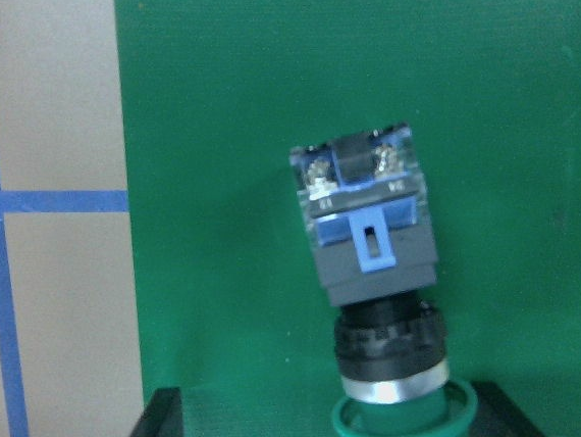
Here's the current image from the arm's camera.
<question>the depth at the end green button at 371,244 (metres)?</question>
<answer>0.125 metres</answer>
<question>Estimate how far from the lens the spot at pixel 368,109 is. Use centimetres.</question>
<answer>13.9 centimetres</answer>
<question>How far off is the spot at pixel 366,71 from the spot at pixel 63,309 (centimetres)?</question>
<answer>17.7 centimetres</answer>
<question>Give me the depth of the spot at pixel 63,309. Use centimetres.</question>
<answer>22.3 centimetres</answer>
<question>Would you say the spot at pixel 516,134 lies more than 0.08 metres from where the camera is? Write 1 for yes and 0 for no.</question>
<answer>1</answer>
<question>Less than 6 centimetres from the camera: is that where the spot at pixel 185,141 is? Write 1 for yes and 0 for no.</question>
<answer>0</answer>
